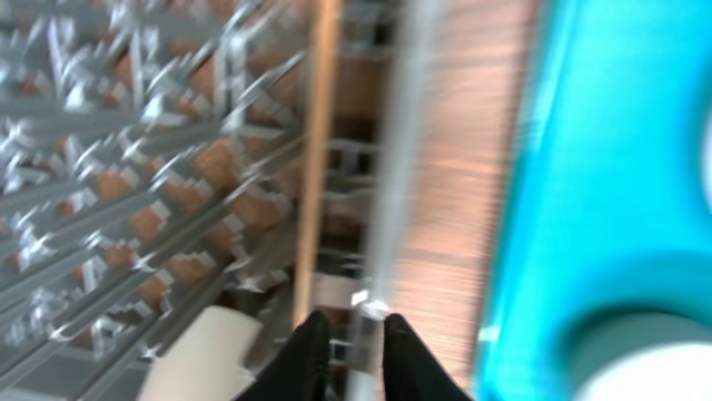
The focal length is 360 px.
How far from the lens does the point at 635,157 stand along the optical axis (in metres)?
0.208

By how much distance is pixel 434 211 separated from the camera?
238 millimetres

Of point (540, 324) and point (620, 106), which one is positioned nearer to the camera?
point (620, 106)

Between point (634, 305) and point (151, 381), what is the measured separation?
0.309m

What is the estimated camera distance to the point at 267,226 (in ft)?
0.814

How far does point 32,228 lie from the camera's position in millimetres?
251

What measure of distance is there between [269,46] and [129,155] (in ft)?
0.377

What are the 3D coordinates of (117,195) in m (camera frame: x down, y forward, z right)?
(-0.004, 0.239, -0.160)

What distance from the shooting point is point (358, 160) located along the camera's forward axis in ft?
0.716

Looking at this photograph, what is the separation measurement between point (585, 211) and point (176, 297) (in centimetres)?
28.3

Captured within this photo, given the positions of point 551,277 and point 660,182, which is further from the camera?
point 551,277

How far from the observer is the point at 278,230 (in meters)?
0.247

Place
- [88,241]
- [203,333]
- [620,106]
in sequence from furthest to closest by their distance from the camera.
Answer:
[88,241] → [203,333] → [620,106]

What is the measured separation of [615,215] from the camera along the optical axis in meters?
0.221

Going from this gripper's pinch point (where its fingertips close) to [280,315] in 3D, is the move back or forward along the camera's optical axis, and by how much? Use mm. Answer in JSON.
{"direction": "forward", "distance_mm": 128}

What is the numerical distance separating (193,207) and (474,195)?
0.188 meters

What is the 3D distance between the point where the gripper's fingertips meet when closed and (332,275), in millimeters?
149

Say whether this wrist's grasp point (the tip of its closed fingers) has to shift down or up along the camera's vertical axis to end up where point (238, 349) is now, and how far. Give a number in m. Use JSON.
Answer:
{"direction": "down", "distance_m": 0.057}

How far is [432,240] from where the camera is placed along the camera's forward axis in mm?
245

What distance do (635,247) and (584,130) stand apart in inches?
3.36

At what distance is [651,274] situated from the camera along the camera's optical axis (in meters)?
0.231

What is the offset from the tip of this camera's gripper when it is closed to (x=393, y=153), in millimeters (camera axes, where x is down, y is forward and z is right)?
(-51, 31, 14)

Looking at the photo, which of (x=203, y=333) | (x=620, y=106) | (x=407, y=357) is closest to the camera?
(x=407, y=357)

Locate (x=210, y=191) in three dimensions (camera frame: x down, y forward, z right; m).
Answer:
(-0.007, 0.240, -0.098)

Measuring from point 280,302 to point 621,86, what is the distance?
235mm

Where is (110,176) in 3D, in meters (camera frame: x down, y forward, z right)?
(-0.016, 0.233, -0.160)

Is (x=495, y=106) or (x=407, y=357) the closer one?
(x=407, y=357)
